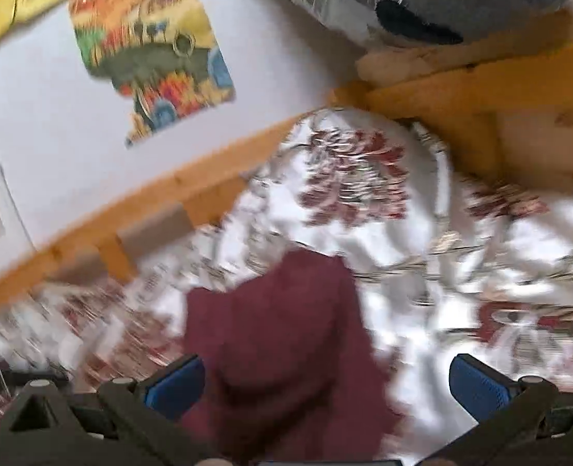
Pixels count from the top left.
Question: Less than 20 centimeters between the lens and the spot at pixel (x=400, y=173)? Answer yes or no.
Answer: no

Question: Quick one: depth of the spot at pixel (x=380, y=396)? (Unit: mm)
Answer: about 229 millimeters

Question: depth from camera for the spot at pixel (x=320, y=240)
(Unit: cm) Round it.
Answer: about 43 centimeters

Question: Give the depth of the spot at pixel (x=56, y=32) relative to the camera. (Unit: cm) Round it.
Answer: about 61 centimeters

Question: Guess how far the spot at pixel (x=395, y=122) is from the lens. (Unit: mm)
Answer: about 521 millimeters

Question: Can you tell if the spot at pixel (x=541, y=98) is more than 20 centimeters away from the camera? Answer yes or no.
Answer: yes

